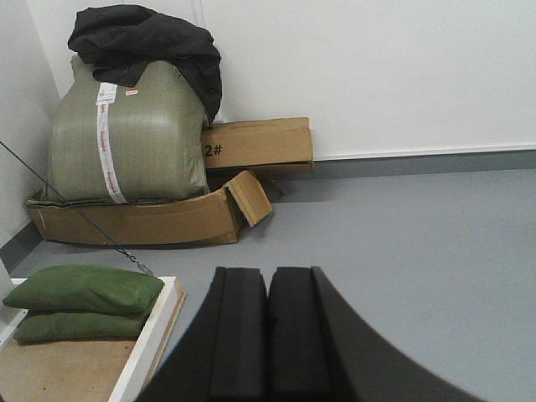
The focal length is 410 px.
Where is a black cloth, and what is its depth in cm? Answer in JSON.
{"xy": [146, 38], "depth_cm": 163.0}
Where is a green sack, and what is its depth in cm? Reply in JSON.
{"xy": [126, 138], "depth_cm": 155.0}
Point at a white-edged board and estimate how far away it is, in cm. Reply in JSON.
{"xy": [155, 336], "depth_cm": 123.4}
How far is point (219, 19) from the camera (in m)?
1.838
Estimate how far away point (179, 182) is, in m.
1.559
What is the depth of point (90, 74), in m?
1.724
